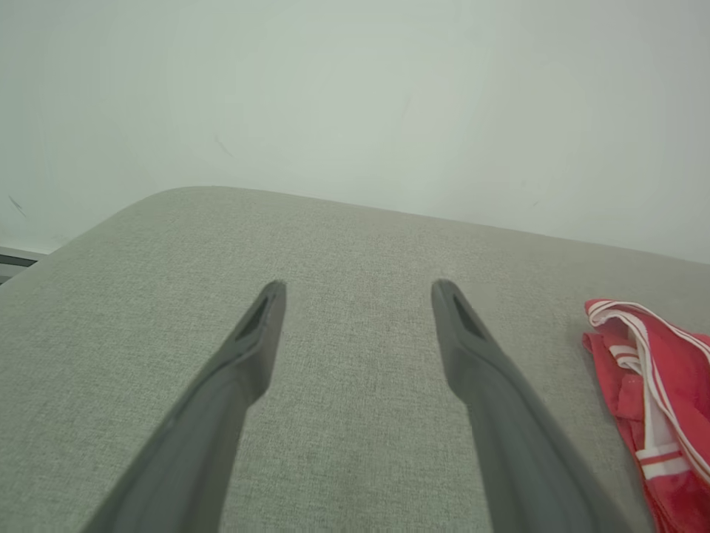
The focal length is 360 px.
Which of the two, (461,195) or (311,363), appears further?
(461,195)

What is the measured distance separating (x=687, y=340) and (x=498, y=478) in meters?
0.263

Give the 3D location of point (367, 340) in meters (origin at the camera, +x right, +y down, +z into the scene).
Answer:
(0.009, 0.054, 0.260)

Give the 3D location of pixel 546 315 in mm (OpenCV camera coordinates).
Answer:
(165, 43, 307)

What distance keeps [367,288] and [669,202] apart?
650 mm

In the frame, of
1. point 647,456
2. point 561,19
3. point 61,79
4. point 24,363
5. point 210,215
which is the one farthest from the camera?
point 61,79

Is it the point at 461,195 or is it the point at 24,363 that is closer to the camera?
the point at 24,363

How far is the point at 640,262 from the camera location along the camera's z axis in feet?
1.463

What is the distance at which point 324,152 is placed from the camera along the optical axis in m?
0.626

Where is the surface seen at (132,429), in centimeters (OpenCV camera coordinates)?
(-12.4, 9.2, 19.4)

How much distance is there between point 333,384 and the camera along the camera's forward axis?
229mm

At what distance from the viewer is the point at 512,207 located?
0.652 meters

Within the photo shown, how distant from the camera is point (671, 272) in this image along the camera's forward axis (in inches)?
16.95

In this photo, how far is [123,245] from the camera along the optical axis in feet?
1.132

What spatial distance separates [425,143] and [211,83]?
362mm

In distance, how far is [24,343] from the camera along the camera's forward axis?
23.5cm

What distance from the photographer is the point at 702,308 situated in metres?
0.357

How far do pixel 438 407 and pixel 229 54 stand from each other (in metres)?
0.594

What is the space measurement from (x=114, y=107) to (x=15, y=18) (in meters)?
0.191

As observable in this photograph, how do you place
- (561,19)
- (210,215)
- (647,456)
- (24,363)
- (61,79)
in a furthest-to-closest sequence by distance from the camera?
(61,79) > (561,19) > (210,215) > (24,363) > (647,456)

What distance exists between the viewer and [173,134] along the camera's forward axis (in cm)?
62.3

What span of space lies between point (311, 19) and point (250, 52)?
4.17 inches

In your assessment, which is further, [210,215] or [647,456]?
[210,215]
